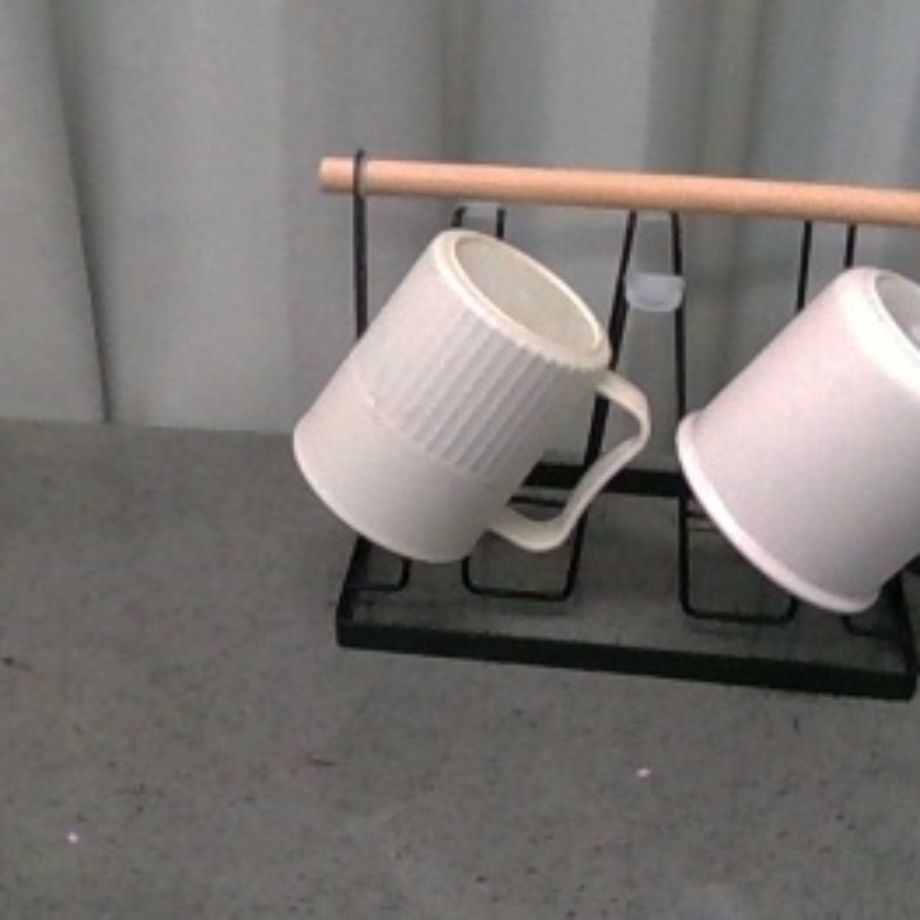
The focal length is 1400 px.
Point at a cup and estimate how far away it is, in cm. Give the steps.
Position in the image: (425, 435)
Endpoints: (386, 548), (572, 295)
Span in pixels = √((572 − 386)² + (548 − 295)²) = 314 px
Actual span ≈ 11.3 cm
Depth = focal length × actual span ÷ span in pixels = 1400 × 11.3 ÷ 314 = 50.4 cm
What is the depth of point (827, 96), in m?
0.622
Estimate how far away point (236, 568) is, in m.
0.595
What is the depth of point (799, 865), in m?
0.454
